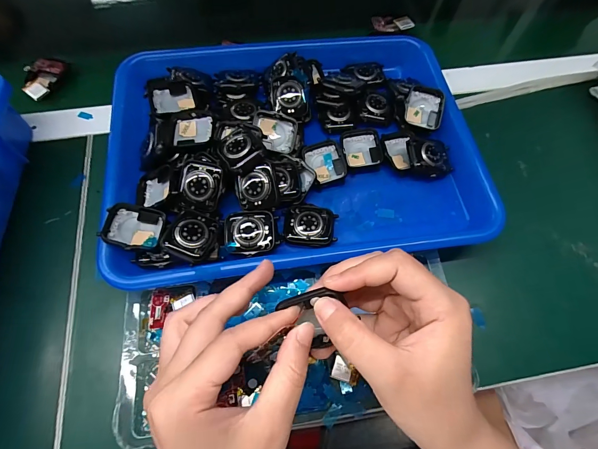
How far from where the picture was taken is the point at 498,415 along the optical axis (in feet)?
1.996

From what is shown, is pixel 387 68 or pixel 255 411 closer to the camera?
pixel 255 411

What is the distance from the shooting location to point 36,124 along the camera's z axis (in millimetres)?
346

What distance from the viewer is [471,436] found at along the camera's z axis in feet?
0.575

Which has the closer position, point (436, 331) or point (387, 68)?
point (436, 331)

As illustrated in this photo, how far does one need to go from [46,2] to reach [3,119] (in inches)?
52.17

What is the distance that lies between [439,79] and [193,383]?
35.2 cm

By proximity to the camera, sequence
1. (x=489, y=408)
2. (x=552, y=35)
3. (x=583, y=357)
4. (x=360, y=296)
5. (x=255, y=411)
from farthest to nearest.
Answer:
1. (x=552, y=35)
2. (x=489, y=408)
3. (x=583, y=357)
4. (x=360, y=296)
5. (x=255, y=411)

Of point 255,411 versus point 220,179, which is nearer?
point 255,411

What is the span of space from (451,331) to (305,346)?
0.077 meters

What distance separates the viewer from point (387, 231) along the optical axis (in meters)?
0.289

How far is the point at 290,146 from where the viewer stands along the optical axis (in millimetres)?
312

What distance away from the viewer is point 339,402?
0.776 ft

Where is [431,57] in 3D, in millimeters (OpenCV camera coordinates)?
(142, -179, 352)

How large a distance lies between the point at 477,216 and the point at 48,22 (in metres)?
1.609

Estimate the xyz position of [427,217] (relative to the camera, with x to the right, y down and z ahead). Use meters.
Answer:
(0.115, -0.006, 0.294)

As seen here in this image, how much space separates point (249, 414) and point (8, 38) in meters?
1.612

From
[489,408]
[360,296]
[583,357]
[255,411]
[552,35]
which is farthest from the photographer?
[552,35]

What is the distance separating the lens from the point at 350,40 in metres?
0.382

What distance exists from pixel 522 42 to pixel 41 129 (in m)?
1.054

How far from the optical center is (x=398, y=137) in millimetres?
322

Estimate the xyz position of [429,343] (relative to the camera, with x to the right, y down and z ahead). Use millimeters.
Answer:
(69, 63, 174)

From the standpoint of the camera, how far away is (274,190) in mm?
271
